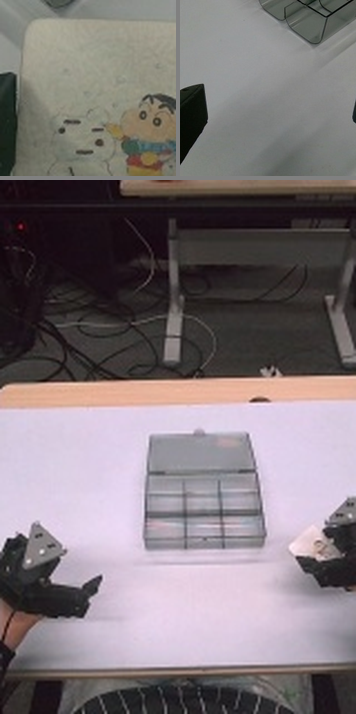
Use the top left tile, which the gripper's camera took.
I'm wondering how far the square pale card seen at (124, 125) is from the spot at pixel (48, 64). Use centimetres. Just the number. 2.5
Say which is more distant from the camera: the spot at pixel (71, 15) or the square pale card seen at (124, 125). spot at pixel (71, 15)
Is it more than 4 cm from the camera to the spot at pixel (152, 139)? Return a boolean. true
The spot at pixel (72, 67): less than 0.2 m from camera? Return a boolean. true
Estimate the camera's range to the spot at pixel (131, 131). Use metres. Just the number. 0.094
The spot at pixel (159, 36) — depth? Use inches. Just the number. 3.9
